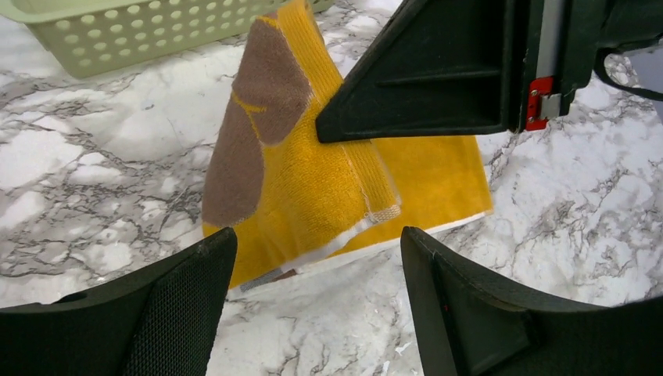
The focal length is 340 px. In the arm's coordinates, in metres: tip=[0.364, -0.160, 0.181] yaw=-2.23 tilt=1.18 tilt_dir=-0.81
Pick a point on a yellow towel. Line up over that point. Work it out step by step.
Yellow towel: pixel (305, 196)
Where the gripper would land: (304, 240)
Offset right in the picture: about -0.003 m
Offset up in the picture: about 0.020 m
Picture right, in the arm's axes = (cos(yaw), sin(yaw)) = (cos(-2.23), sin(-2.23)) = (-0.612, -0.790)
Picture up, in the arm's axes = (-sin(yaw), cos(yaw)) = (0.790, -0.612)
Move = offset right * picture right + offset up * picture up = -0.003 * (-0.612, -0.790) + 0.020 * (0.790, -0.612) = (0.018, -0.010) m
Target = tip + move = (0.364, -0.160) + (0.018, -0.010) = (0.382, -0.170) m
Length of the move = sqrt(0.018^2 + (-0.010)^2) = 0.021 m
Lined up already (within 0.02 m)? 0.021 >= 0.02, so no
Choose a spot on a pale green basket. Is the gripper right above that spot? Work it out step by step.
Pale green basket: pixel (102, 35)
Where the gripper would land: (304, 240)
Offset right in the picture: about -0.133 m
Offset up in the picture: about 0.157 m
Picture right, in the arm's axes = (cos(yaw), sin(yaw)) = (cos(-2.23), sin(-2.23)) = (-0.612, -0.790)
Picture up, in the arm's axes = (-sin(yaw), cos(yaw)) = (0.790, -0.612)
Move = offset right * picture right + offset up * picture up = -0.133 * (-0.612, -0.790) + 0.157 * (0.790, -0.612) = (0.205, 0.009) m
Target = tip + move = (0.364, -0.160) + (0.205, 0.009) = (0.569, -0.151) m
Length of the move = sqrt(0.205^2 + 0.009^2) = 0.205 m
Lined up (within 0.02 m)? 0.205 >= 0.02, so no
